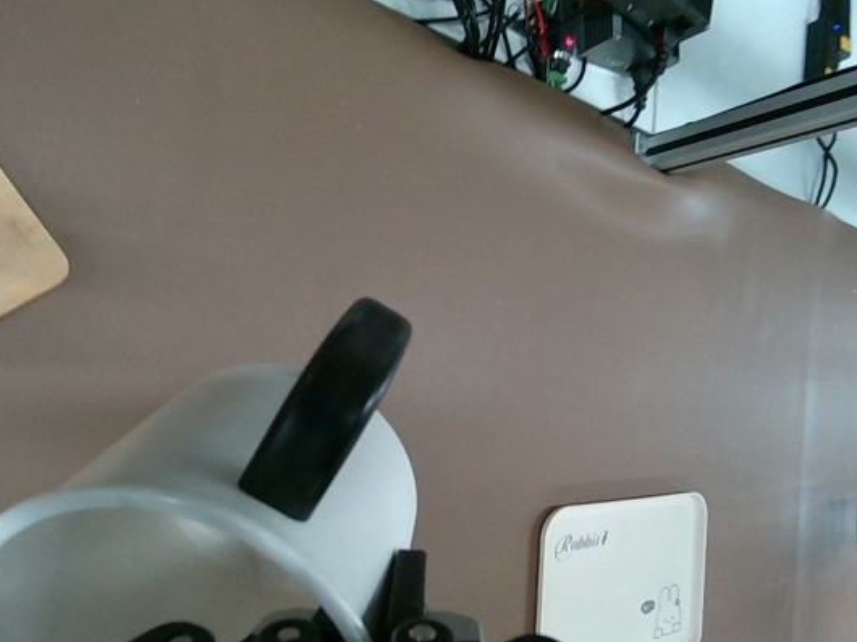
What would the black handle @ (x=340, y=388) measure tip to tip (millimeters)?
Around 44 mm.

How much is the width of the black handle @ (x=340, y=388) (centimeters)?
Around 1.5 cm.

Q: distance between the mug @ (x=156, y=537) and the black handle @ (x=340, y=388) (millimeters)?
Around 116 mm.

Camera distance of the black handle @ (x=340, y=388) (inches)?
Around 4.6 in.

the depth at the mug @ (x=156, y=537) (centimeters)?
Around 19.7 cm.

